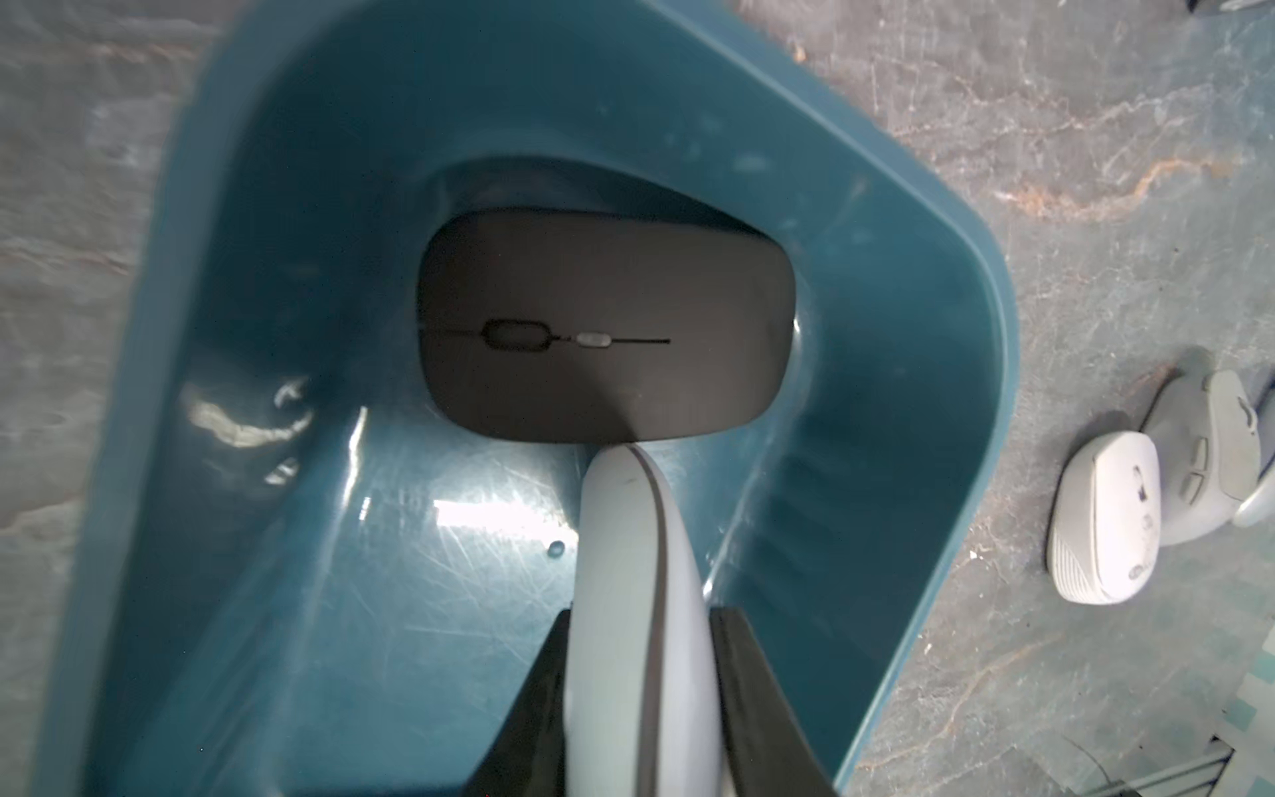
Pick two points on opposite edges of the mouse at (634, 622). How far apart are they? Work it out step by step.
True size: about 2.3 cm
Opposite edges: (569, 624), (709, 620)
Size in the image = sqrt((709 - 569)^2 + (624 - 620)^2) = 140 px
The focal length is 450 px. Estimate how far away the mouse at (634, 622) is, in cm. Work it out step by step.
Distance = focal length * true size / size in the image = 450 * 2.3 / 140 = 7.4 cm
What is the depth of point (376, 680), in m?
0.141
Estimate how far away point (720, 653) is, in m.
0.079
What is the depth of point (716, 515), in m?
0.168
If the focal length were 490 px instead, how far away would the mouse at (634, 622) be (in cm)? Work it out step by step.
Distance = focal length * true size / size in the image = 490 * 2.3 / 140 = 8.1 cm
